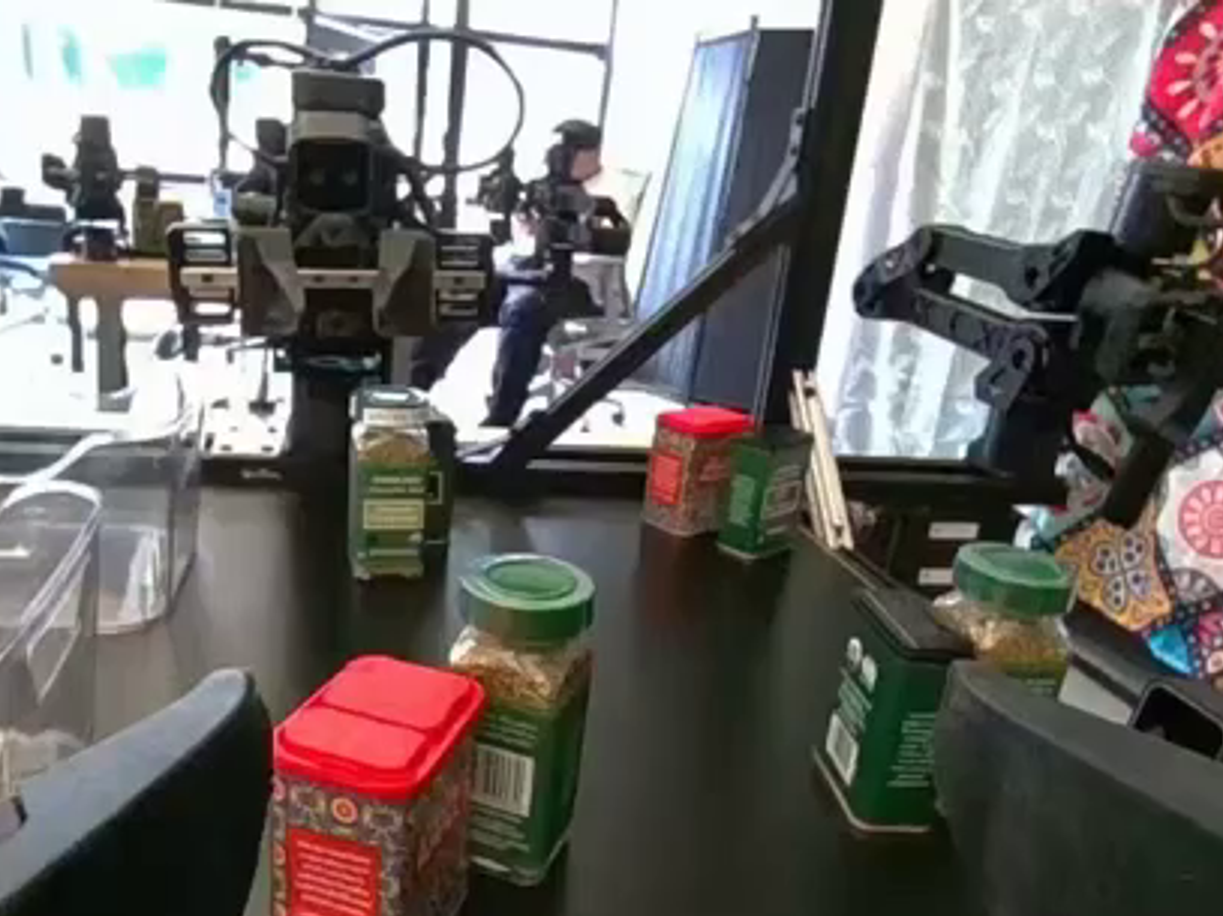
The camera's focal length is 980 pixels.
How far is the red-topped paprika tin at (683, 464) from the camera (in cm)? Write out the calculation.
Real span: about 5.3 cm
Opposite edges: (653, 454), (727, 480)
Span in pixels = sqrt((727 - 653)^2 + (480 - 454)^2) = 78 px
Depth = focal length * real span / span in pixels = 980 * 5.3 / 78 = 66.6 cm
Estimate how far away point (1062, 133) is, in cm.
209.6
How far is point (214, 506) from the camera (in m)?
0.587
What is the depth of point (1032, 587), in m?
0.359
